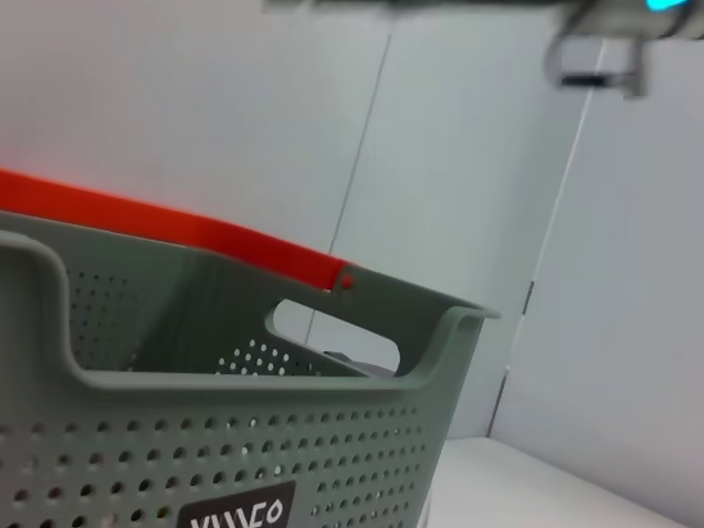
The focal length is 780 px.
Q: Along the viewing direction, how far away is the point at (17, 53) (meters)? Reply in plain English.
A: From where the picture was taken, the point at (17, 53) is about 0.447 m away.
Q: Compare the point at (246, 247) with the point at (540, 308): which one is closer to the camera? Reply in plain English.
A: The nearer to the camera, of the point at (246, 247) and the point at (540, 308), is the point at (246, 247).
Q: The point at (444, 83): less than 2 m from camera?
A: Yes
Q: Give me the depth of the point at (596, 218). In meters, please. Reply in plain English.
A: The distance between the camera and the point at (596, 218) comes out to 0.950 m.
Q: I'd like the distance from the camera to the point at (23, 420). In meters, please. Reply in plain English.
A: The point at (23, 420) lies at roughly 0.216 m from the camera.
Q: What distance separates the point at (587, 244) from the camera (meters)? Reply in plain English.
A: The point at (587, 244) sits 0.953 m from the camera.
